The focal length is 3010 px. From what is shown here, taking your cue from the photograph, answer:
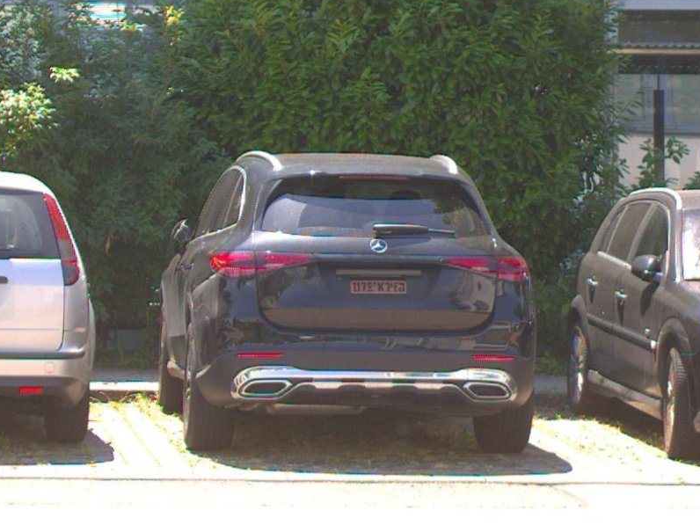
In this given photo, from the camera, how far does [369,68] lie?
21.7 metres

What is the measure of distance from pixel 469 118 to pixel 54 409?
6.24m

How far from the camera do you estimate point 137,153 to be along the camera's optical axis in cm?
2185

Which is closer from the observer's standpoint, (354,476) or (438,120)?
(354,476)

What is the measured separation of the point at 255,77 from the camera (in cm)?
2201

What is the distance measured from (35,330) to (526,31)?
716cm

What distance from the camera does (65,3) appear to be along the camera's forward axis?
2195 cm

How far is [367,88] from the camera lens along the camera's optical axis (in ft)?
71.4

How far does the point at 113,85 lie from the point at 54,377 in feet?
19.7

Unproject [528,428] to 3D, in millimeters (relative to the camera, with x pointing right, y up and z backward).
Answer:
(970, -896, -16380)

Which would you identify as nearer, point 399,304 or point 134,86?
point 399,304

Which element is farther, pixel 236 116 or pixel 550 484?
pixel 236 116

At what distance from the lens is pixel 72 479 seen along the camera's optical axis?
48.7ft

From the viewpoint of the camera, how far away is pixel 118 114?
2167 centimetres

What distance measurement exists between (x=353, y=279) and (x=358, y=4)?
6876 millimetres

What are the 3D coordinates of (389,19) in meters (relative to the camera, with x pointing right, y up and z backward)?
(0.28, 1.75, -21.91)

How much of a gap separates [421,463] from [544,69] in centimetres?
649

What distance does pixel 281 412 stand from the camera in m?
16.1

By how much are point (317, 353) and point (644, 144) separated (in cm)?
1107

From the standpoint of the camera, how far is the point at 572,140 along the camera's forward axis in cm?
2244

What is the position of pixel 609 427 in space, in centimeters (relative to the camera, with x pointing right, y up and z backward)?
(159, -101, -1847)
